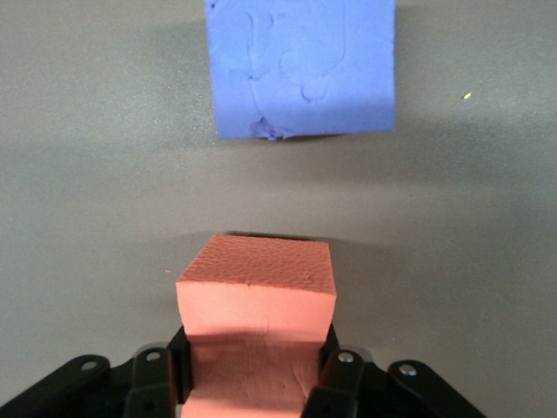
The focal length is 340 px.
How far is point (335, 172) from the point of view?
0.578ft

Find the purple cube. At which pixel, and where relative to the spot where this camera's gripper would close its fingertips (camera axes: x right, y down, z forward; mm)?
(300,65), offset (17, -110, -54)

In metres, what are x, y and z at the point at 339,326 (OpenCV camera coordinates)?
(0.034, 0.066, 0.197)

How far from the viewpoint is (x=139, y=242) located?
193mm

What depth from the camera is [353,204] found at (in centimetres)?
17.9

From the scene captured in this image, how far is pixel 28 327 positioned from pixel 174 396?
0.582 ft

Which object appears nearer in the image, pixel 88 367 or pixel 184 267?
pixel 88 367

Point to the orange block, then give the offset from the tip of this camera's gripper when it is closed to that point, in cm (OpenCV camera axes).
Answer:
[258,283], offset (0.2, -3.7, -4.2)

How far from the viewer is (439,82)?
162 millimetres

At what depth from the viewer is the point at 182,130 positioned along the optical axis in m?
0.18

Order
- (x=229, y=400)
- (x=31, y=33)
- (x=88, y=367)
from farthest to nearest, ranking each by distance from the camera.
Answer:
(x=31, y=33)
(x=229, y=400)
(x=88, y=367)

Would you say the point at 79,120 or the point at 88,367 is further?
the point at 79,120

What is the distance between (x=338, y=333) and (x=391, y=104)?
5.42 inches

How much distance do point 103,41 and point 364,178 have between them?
14.9cm

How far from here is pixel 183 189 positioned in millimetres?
184

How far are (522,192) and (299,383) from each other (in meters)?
0.15

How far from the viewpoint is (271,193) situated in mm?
181

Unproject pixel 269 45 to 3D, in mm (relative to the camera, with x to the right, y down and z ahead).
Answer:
(-4, -54, 108)

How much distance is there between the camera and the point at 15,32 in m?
0.17
